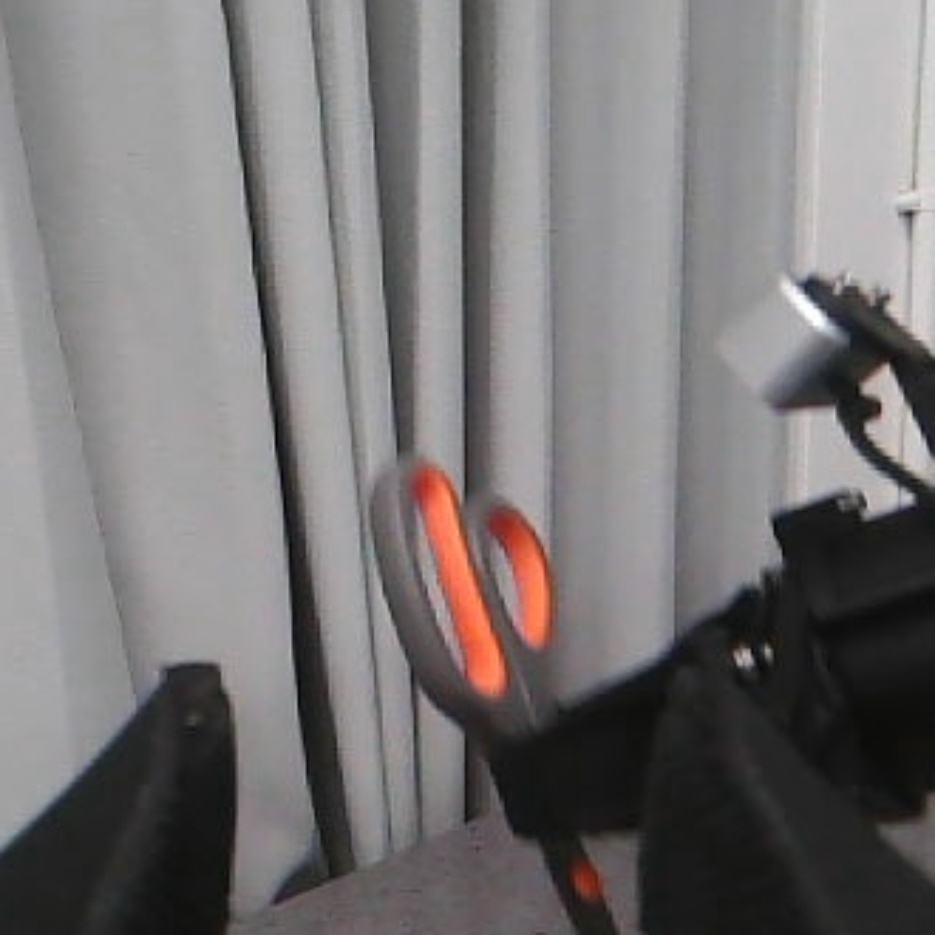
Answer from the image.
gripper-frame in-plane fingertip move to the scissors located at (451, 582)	0.005 m to the right / 0.099 m down.
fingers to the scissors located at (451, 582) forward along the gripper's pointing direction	0.207 m.
